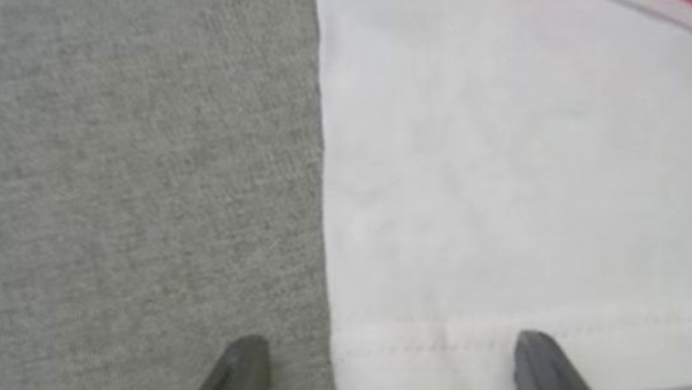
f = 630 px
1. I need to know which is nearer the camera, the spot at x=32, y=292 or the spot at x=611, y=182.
That would be the spot at x=32, y=292.
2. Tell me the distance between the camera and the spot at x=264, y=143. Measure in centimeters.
It's 12.3 centimetres away.
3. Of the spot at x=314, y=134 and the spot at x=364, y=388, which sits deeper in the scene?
The spot at x=314, y=134 is further.
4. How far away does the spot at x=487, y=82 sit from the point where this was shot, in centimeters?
Maybe 13.4 centimetres.
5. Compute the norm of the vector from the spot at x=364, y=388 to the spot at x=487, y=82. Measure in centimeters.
My estimate is 7.0 centimetres.
